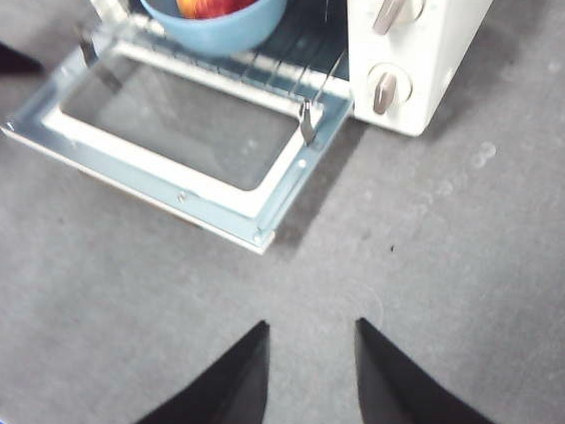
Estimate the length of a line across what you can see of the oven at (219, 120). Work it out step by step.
Real size ~ 38.3 cm
Opposite edges: (7, 120), (429, 120)
Size in the image = 429 - 7 = 422 px
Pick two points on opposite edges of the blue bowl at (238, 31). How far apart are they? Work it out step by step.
Real size ~ 9.2 cm
Opposite edges: (158, 22), (278, 22)
Size in the image = 278 - 158 = 120 px
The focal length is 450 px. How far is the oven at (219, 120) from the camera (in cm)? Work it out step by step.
Depth = focal length * real size / size in the image = 450 * 38.3 / 422 = 40.8 cm
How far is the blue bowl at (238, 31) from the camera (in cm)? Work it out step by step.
Depth = focal length * real size / size in the image = 450 * 9.2 / 120 = 34.5 cm
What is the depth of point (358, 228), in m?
0.388
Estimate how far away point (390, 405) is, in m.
0.085
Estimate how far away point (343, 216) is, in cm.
39.4
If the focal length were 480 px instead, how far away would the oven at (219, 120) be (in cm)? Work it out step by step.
Depth = focal length * real size / size in the image = 480 * 38.3 / 422 = 43.6 cm
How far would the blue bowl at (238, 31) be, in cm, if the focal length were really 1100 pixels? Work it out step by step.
Depth = focal length * real size / size in the image = 1100 * 9.2 / 120 = 84.3 cm
